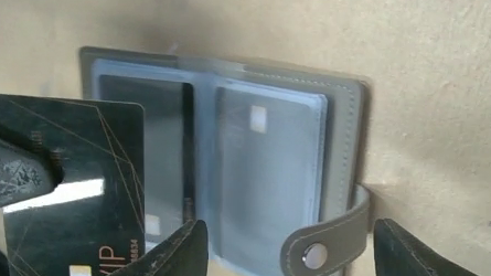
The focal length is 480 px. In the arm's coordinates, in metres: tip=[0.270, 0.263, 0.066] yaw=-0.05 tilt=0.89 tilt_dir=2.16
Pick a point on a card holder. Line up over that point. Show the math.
Card holder: pixel (277, 199)
Where the gripper would land: (360, 197)
Error right in the image: about -0.041 m
Error up in the image: about -0.007 m
Image right, in the arm's axes = (cos(yaw), sin(yaw)) = (cos(-0.05), sin(-0.05)) = (0.999, -0.050)
Image up, in the arm's axes = (-sin(yaw), cos(yaw)) = (0.050, 0.999)
Move = error right * image right + error up * image up = -0.041 * (0.999, -0.050) + (-0.007) * (0.050, 0.999) = (-0.041, -0.005) m
Goal = tip + move = (0.270, 0.263) + (-0.041, -0.005) = (0.229, 0.258) m
Length of the move = sqrt((-0.041)^2 + (-0.005)^2) = 0.041 m
Already lined up (within 0.02 m)? 0.041 >= 0.02, so no
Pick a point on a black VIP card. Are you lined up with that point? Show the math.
Black VIP card: pixel (73, 226)
Where the gripper would land: (360, 197)
Error right in the image: about -0.092 m
Error up in the image: about -0.012 m
Image right, in the arm's axes = (cos(yaw), sin(yaw)) = (cos(-0.05), sin(-0.05)) = (0.999, -0.050)
Image up, in the arm's axes = (-sin(yaw), cos(yaw)) = (0.050, 0.999)
Move = error right * image right + error up * image up = -0.092 * (0.999, -0.050) + (-0.012) * (0.050, 0.999) = (-0.093, -0.007) m
Goal = tip + move = (0.270, 0.263) + (-0.093, -0.007) = (0.177, 0.256) m
Length of the move = sqrt((-0.093)^2 + (-0.007)^2) = 0.093 m
Lined up (within 0.02 m)? 0.093 >= 0.02, so no
